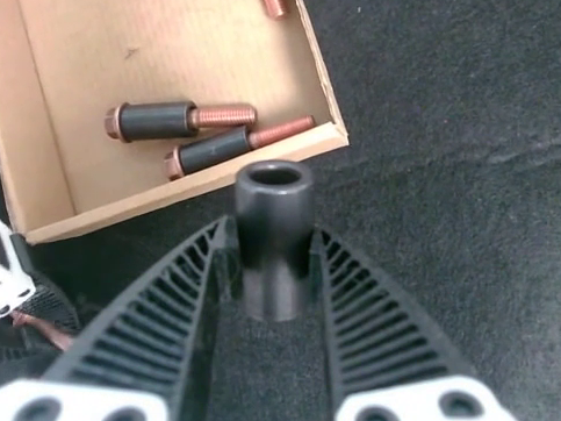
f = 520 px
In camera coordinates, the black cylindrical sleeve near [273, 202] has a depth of 12 centimetres.
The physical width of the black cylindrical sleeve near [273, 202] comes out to 2 centimetres.
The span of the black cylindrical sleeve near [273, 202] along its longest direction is 4 centimetres.
